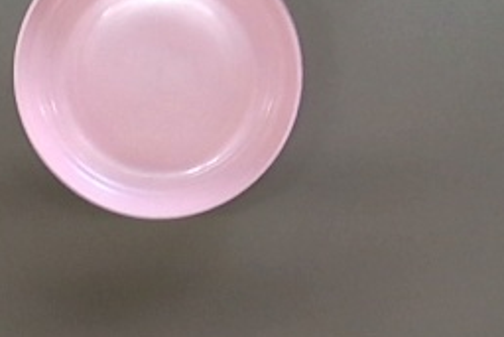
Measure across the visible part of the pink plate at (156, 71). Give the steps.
Real span: about 19.9 cm
Edge pixels: (14, 74), (302, 74)
Span in the image = 302 - 14 = 288 px
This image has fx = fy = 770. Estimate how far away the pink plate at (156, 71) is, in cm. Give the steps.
Depth = focal length * real span / span in the image = 770 * 19.9 / 288 = 53.2 cm
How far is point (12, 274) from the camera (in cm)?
58.4
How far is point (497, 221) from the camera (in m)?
0.569
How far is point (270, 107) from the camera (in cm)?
53.9
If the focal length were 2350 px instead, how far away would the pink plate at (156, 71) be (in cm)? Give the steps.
Depth = focal length * real span / span in the image = 2350 * 19.9 / 288 = 162.4 cm
